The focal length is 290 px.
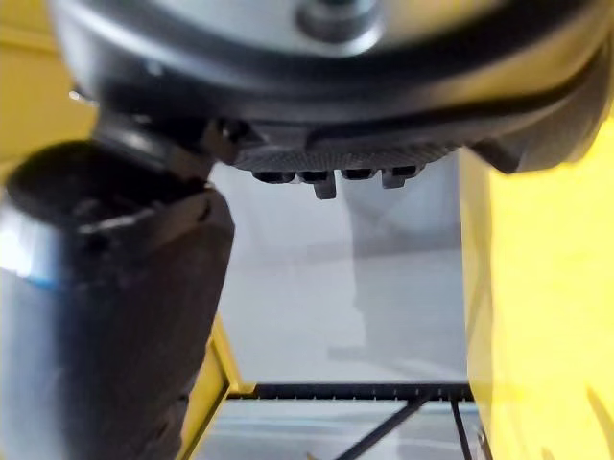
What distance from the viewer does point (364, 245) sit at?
698 mm

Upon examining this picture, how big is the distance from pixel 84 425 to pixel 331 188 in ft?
0.308

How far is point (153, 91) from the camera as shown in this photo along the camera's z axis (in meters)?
0.049

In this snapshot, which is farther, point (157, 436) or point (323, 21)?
point (157, 436)

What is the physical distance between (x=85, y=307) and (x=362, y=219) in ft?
2.135

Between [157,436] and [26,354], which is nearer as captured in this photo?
[26,354]

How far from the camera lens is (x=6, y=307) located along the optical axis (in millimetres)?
42

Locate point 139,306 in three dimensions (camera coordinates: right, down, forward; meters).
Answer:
(-0.031, 0.012, 0.051)

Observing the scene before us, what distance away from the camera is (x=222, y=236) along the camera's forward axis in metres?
0.066

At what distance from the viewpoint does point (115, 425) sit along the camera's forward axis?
0.054 meters

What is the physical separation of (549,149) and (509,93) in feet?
0.172

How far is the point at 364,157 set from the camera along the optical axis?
0.073 metres

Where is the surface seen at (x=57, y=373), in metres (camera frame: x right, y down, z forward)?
(-0.040, 0.021, 0.045)

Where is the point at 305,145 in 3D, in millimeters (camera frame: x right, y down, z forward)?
(-2, -21, 66)

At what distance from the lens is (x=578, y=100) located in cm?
7.2

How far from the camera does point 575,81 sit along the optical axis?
5.4cm

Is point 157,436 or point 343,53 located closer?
point 343,53

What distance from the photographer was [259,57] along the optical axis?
0.148 ft
